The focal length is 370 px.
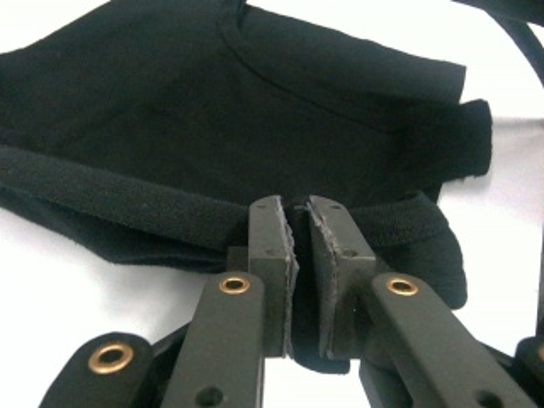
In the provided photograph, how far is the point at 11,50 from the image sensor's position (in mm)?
298

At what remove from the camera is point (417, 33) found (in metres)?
0.356

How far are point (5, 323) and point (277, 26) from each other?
307 millimetres

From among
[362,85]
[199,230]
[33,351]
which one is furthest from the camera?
[362,85]

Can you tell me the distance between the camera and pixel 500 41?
355 mm

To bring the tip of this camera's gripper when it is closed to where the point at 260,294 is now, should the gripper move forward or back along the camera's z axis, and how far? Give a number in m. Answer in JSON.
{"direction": "back", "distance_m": 0.045}

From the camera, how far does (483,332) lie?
182 millimetres

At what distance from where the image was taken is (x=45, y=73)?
27.0 cm

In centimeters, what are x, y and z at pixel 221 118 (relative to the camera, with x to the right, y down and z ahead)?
(-3.5, -6.0, 25.9)

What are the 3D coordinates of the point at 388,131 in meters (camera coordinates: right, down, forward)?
(0.081, -0.050, 0.258)

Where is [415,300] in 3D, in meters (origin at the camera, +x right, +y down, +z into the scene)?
(0.026, 0.018, 0.068)

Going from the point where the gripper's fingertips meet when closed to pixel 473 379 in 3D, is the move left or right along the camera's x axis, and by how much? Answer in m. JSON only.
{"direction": "right", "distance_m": 0.021}

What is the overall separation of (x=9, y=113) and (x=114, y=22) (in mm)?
125

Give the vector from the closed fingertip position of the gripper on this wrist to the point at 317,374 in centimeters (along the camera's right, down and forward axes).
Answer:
(1.4, 6.9, 5.1)

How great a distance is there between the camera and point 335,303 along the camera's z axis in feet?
0.266

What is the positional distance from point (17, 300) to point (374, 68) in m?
0.294

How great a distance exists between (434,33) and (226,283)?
375mm

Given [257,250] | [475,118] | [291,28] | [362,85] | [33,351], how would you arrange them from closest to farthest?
[257,250]
[33,351]
[475,118]
[362,85]
[291,28]

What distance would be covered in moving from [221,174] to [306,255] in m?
0.132

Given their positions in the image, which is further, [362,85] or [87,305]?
[362,85]

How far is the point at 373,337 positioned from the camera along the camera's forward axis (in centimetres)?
7.3

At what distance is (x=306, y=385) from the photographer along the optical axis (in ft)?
0.529

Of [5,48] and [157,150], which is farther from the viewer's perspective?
[5,48]

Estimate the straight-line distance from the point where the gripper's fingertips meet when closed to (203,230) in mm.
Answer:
34

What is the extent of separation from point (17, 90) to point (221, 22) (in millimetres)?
176

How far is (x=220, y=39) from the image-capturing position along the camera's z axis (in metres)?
0.318

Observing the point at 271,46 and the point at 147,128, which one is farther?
the point at 271,46
